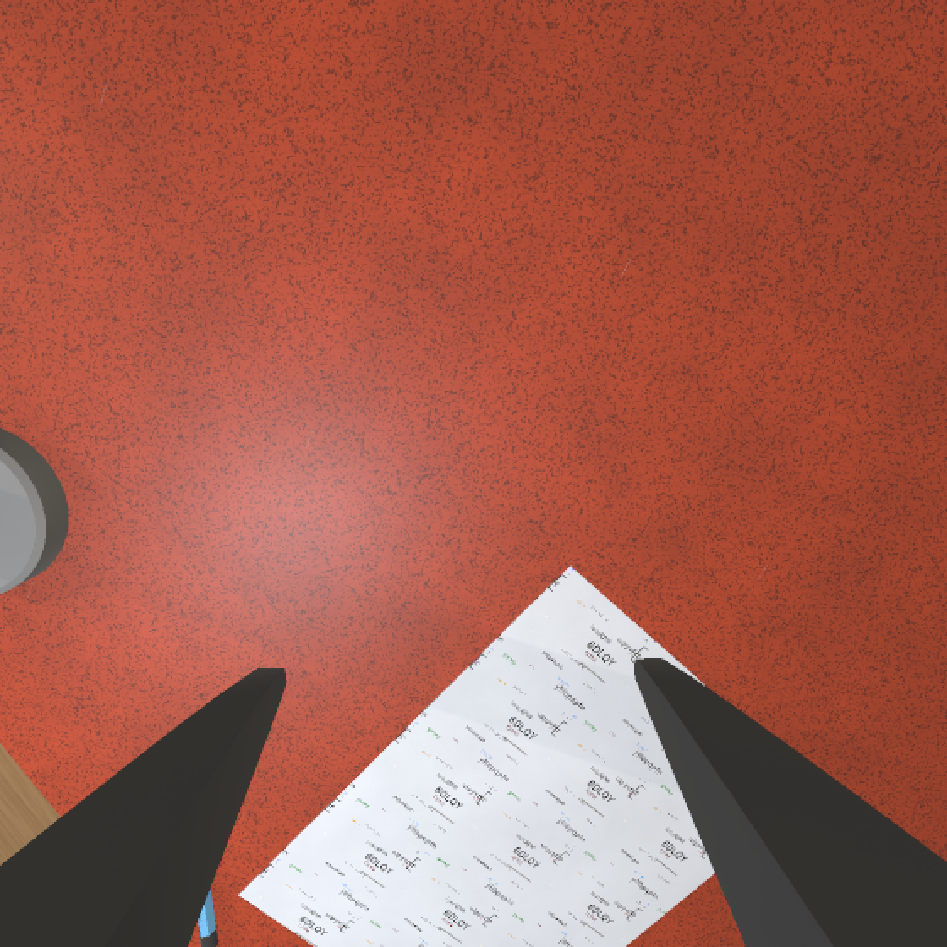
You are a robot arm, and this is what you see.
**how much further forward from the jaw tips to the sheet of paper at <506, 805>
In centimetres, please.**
approximately 17.0 centimetres

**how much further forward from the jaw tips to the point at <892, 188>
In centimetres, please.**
approximately 17.6 centimetres

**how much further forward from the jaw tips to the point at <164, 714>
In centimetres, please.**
approximately 17.7 centimetres

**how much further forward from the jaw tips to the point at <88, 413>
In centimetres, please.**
approximately 18.3 centimetres

